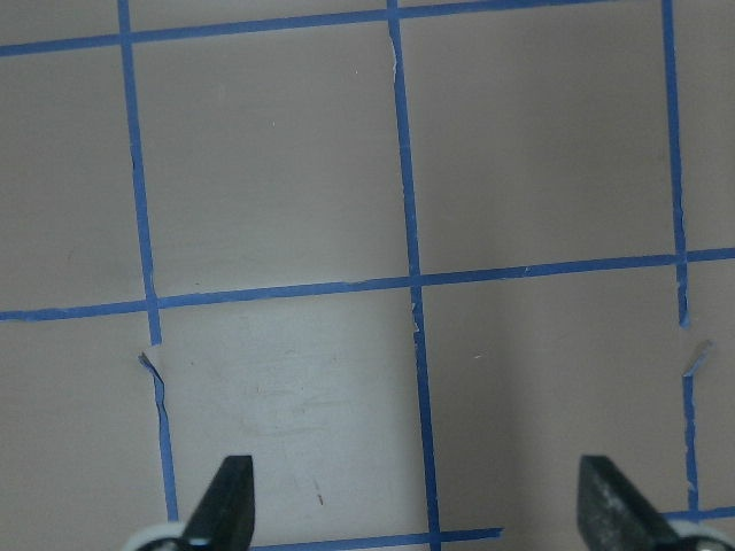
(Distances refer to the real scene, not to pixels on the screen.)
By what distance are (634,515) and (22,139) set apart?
546 millimetres

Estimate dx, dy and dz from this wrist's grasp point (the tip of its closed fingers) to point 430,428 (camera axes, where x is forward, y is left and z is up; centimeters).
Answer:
(32.8, -4.1, -8.3)

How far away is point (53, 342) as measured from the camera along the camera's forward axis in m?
0.485

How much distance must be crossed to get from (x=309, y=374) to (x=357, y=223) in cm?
14.5

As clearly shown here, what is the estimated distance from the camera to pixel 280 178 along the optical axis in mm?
477

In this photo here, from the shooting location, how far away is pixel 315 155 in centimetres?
47.6

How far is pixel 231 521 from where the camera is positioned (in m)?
0.123

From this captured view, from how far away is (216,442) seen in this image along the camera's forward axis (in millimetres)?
490

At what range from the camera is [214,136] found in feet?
1.559

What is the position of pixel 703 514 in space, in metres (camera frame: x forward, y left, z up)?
(0.491, -0.308, -0.224)

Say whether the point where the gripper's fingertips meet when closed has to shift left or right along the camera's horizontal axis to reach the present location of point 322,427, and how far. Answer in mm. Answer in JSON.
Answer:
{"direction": "left", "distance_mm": 58}

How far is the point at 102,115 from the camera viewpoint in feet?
1.557

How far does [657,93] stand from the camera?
1.552 ft

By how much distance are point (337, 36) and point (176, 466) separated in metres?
0.418

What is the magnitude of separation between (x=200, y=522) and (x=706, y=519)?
0.543 m

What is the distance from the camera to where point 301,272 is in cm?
48.2

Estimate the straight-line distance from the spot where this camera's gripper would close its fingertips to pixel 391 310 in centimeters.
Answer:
32.4

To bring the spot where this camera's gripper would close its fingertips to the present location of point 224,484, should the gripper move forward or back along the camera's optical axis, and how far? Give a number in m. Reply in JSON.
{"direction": "back", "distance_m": 0.033}

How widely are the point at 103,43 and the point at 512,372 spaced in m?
0.472

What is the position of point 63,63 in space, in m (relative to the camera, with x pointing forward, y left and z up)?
(0.472, 0.276, 0.188)

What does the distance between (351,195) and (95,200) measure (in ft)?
0.758

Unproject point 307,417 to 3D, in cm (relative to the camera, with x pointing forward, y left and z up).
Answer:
(48.9, 6.0, -13.1)
